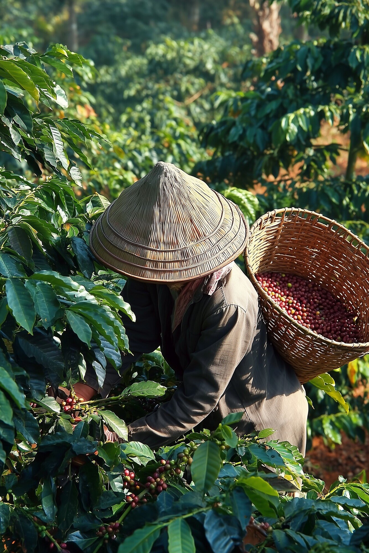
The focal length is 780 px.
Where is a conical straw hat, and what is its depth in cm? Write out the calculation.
Pixel: (168, 229)
Opposite edges: (90, 234), (246, 223)
Size in the image = √((246 - 90)² + (234 - 223)²) = 156 px
Actual size ≈ 39.4 cm
Depth = focal length · actual size / size in the image = 780 · 39.4 / 156 = 197.0 cm
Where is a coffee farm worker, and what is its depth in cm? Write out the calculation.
Pixel: (193, 312)
Opposite edges: (140, 179), (244, 433)
Size in the image = √((244 - 140)² + (433 - 179)²) = 274 px
Actual size ≈ 72.9 cm
Depth = focal length · actual size / size in the image = 780 · 72.9 / 274 = 207.5 cm
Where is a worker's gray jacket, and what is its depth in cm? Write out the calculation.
Pixel: (212, 363)
Opposite edges: (122, 293), (305, 431)
Size in the image = √((305 - 122)² + (431 - 293)²) = 229 px
Actual size ≈ 63.8 cm
Depth = focal length · actual size / size in the image = 780 · 63.8 / 229 = 217.3 cm
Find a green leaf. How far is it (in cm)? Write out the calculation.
Pixel: (43, 353)
Opposite edges: (24, 332), (62, 375)
Size in the image = √((62 - 24)² + (375 - 332)²) = 57 px
Actual size ≈ 13.0 cm
Depth = focal length · actual size / size in the image = 780 · 13.0 / 57 = 177.9 cm
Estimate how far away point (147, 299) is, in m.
2.315
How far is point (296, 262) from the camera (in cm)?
263.6
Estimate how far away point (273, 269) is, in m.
2.651
